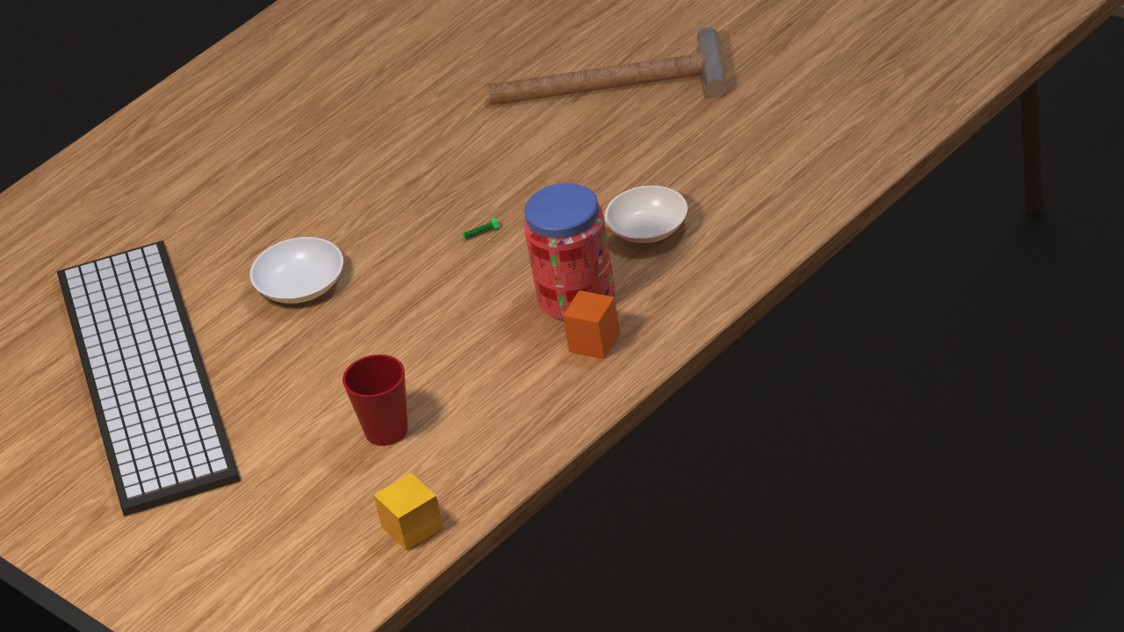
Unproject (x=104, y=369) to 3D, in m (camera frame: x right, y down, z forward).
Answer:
(-0.516, 0.060, 3.420)

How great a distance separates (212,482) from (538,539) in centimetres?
123.1

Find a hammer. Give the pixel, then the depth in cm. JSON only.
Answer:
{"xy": [624, 75], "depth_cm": 370.1}

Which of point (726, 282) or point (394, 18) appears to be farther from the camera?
point (394, 18)

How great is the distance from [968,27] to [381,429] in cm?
95.1

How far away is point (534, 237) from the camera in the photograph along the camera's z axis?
3.334m

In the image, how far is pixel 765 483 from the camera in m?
4.459

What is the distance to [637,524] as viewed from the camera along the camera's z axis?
4430 millimetres

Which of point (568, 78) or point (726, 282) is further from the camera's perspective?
point (568, 78)

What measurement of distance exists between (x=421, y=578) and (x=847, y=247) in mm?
1853

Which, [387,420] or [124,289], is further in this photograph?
[124,289]

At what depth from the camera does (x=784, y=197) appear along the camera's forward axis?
3.515 meters

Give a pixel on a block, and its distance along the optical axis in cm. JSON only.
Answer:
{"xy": [408, 511], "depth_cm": 313.5}

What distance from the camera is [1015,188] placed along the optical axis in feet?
16.049

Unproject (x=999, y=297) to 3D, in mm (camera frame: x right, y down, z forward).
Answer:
(677, -29, 4699)

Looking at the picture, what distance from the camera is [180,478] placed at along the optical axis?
326.5 centimetres

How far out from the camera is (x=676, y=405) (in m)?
4.612

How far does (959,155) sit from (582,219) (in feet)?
5.834

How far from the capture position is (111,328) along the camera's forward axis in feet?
11.390
